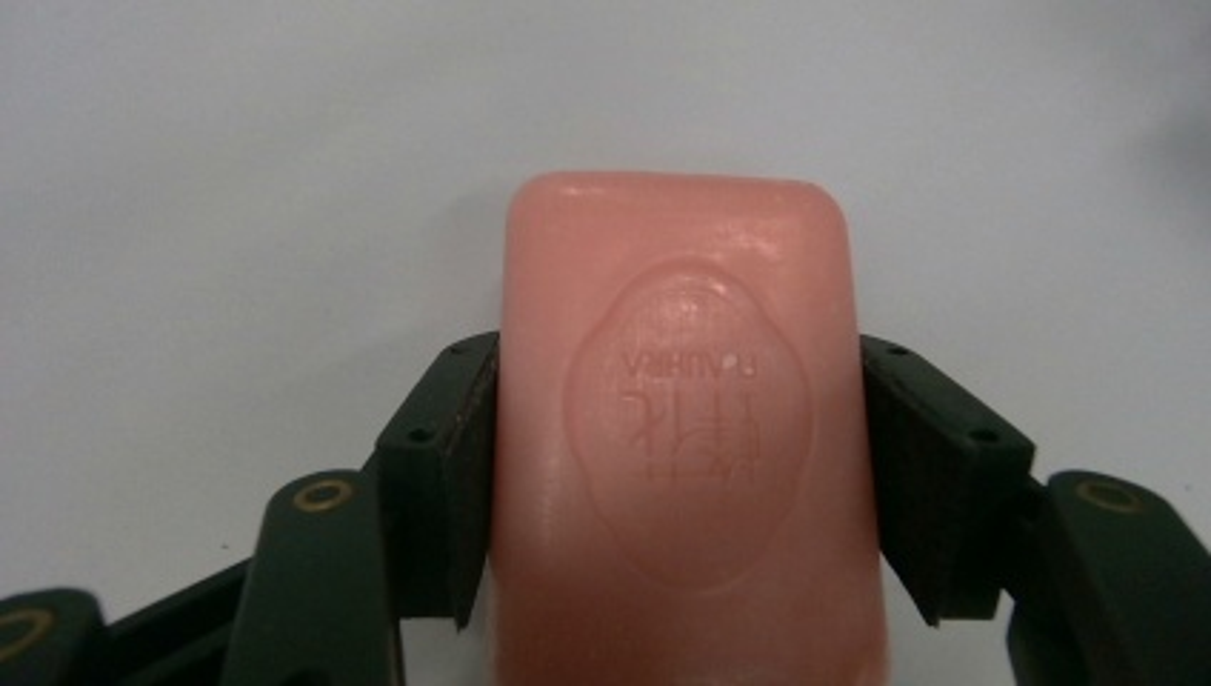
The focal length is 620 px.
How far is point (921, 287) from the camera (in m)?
0.123
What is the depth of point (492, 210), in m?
0.121
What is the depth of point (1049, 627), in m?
0.063
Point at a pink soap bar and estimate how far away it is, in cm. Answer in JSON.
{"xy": [686, 547], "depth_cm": 7.2}
